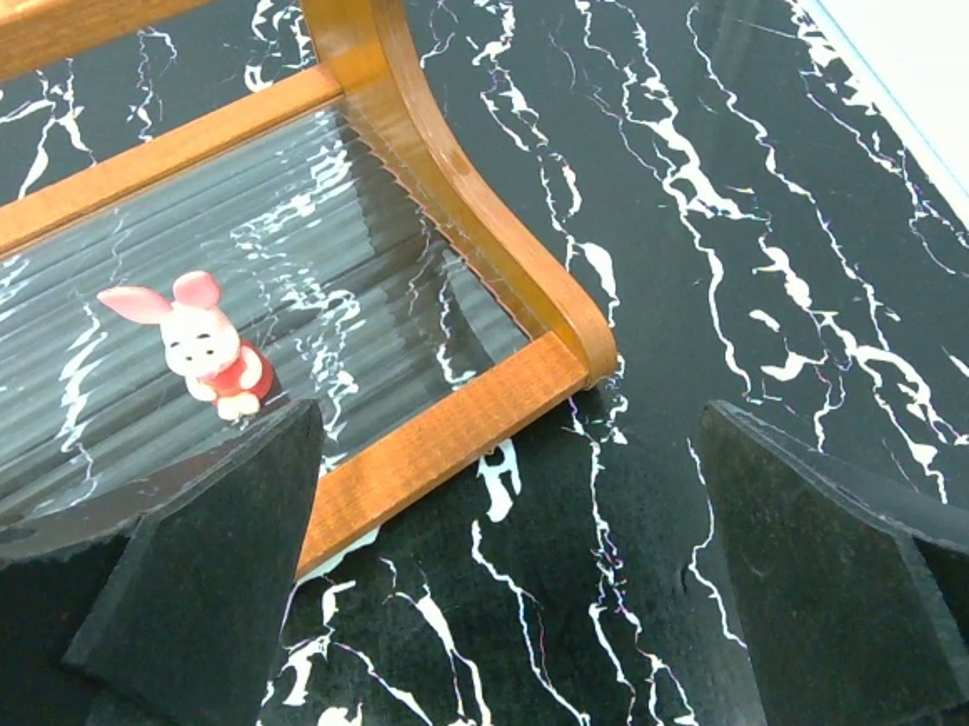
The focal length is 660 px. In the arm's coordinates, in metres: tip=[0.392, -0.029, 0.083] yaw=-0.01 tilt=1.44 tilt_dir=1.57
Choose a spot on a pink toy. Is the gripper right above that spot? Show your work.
Pink toy: at (229, 374)
Where the gripper would land: (517, 512)
Gap right in the picture ~ -0.082 m
Gap up in the picture ~ 0.028 m
Picture right, in the arm's axes = (cos(yaw), sin(yaw)) = (cos(-0.01), sin(-0.01)) = (1.000, -0.010)
Picture up, in the arm's axes = (-sin(yaw), cos(yaw)) = (0.010, 1.000)
Move = gap right * picture right + gap up * picture up = -0.082 * (1.000, -0.010) + 0.028 * (0.010, 1.000) = (-0.082, 0.029) m
Target = tip + move = (0.392, -0.029) + (-0.082, 0.029) = (0.310, 0.000) m
Distance to move = sqrt((-0.082)**2 + 0.029**2) = 0.087 m
Lined up (within 0.02 m)? 0.087 >= 0.02, so no
